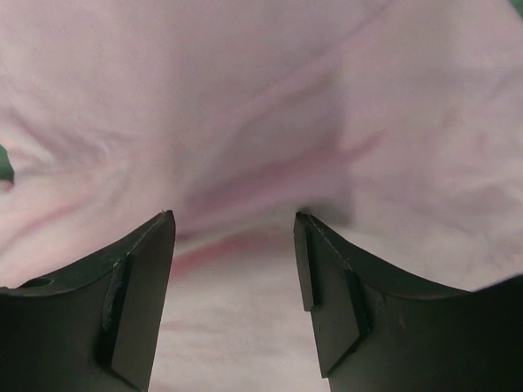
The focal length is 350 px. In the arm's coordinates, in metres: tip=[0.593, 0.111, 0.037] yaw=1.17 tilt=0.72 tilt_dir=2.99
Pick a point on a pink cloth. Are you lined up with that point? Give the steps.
Pink cloth: at (231, 96)
Spot straight below the gripper: (237, 217)
Error right in the picture ≈ -0.002 m
Error up in the picture ≈ 0.053 m
Picture right, in the arm's axes = (cos(yaw), sin(yaw)) = (cos(1.17), sin(1.17)) = (0.390, 0.921)
Picture up, in the arm's axes = (-sin(yaw), cos(yaw)) = (-0.921, 0.390)
Move = error right × picture right + error up × picture up = -0.002 × (0.390, 0.921) + 0.053 × (-0.921, 0.390) = (-0.050, 0.019) m
Goal = tip + move = (0.593, 0.111) + (-0.050, 0.019) = (0.543, 0.130) m
Distance to move = √((-0.050)² + 0.019²) = 0.053 m
Lined up (within 0.02 m)? 0.053 ≥ 0.02, so no
